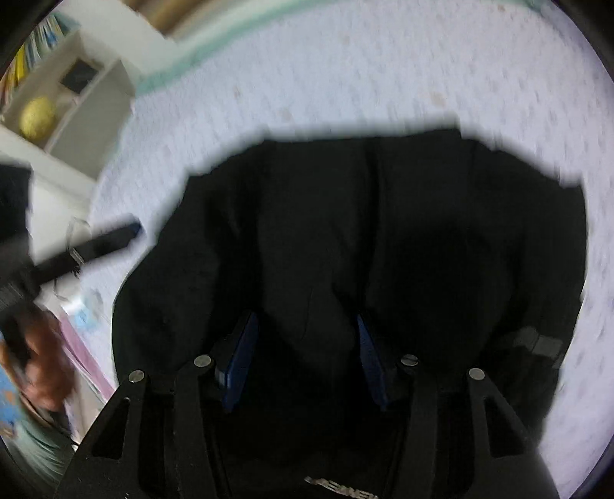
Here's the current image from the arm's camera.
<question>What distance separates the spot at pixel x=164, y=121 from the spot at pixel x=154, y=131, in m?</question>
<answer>0.060</answer>
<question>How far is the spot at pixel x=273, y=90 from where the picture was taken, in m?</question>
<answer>0.317</answer>
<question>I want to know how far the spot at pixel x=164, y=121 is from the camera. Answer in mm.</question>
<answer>512</answer>
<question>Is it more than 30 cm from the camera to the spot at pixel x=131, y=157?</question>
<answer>yes</answer>
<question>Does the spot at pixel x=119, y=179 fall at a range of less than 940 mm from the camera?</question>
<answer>yes</answer>
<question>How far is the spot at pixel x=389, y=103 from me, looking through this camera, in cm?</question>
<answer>21.5</answer>
